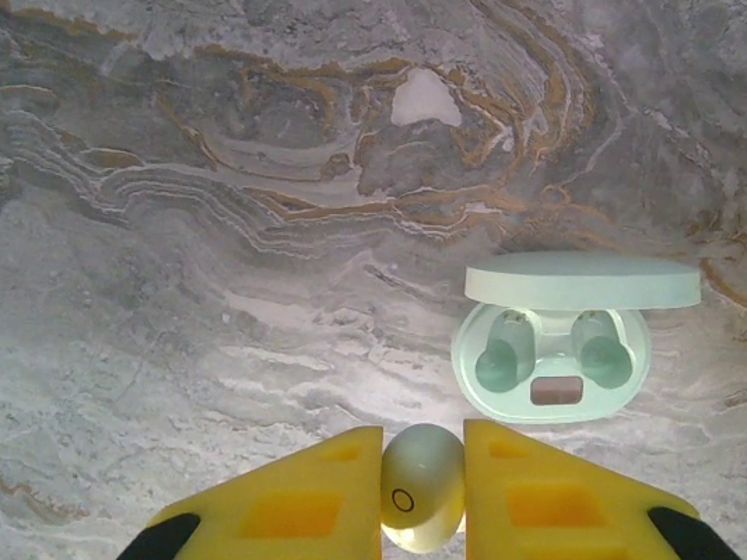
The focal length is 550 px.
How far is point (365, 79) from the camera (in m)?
0.166
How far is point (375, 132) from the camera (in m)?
0.168
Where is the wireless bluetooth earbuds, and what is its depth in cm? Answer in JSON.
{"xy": [423, 501], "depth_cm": 8.4}
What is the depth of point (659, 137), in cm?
17.7
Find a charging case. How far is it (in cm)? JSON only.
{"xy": [551, 416], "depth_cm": 16.0}
